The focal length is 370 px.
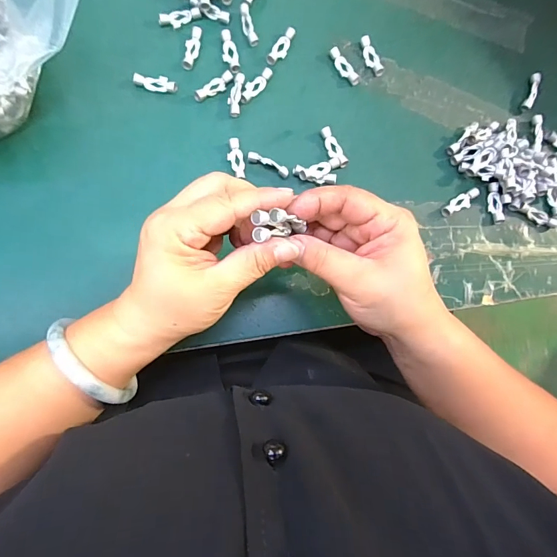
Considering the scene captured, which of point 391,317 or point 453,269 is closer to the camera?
point 391,317

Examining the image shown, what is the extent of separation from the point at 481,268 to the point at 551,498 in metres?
0.188

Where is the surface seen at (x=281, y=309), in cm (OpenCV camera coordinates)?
(0.2, 2.5, 30.6)

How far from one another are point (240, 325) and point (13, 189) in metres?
0.211

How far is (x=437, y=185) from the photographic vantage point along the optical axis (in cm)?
33.4

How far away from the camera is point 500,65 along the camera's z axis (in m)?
0.359

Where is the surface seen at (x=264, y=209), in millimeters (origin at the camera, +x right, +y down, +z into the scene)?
(-8, -40, 214)

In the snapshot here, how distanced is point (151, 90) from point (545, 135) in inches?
14.18

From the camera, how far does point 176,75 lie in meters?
0.324

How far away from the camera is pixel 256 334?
0.990 ft

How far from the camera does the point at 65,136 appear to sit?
305mm

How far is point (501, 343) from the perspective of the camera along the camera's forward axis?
1085mm

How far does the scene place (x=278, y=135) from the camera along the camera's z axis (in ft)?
1.069

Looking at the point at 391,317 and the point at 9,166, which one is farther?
the point at 9,166

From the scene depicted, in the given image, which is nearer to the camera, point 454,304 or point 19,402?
point 19,402

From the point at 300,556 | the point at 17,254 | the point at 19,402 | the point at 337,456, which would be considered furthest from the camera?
the point at 17,254

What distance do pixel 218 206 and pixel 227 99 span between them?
0.169m

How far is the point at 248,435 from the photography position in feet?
0.592

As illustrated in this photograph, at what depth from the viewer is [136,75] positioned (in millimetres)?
314

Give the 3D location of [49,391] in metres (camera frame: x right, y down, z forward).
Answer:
(-0.134, 0.066, 0.217)

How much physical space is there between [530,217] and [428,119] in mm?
128

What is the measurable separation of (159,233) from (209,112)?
0.567ft

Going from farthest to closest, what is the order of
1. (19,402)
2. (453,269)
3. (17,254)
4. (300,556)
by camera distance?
(453,269) > (17,254) > (19,402) > (300,556)
